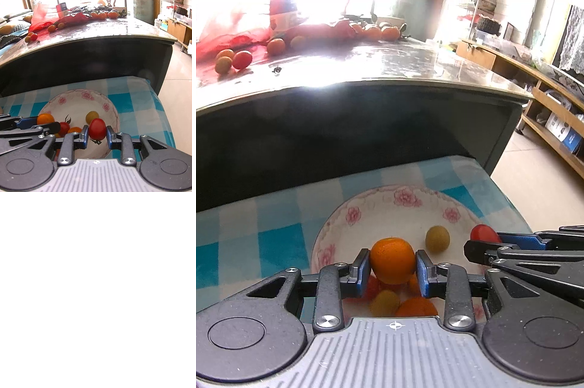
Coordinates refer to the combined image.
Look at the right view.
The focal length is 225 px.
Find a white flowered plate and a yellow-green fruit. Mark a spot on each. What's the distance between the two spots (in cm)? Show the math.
White flowered plate: pixel (365, 210), depth ≈ 24.6 cm
Yellow-green fruit: pixel (437, 238), depth ≈ 22.6 cm
Difference across the image ≈ 8.0 cm
Depth difference = 24.6 - 22.6 = 2.0 cm
Distance = √(difference across the image² + depth difference²) = √(8.0² + 2.0²) = 8.2 cm
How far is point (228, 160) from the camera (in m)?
0.19
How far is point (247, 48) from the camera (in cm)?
34.8
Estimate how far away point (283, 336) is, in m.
0.05
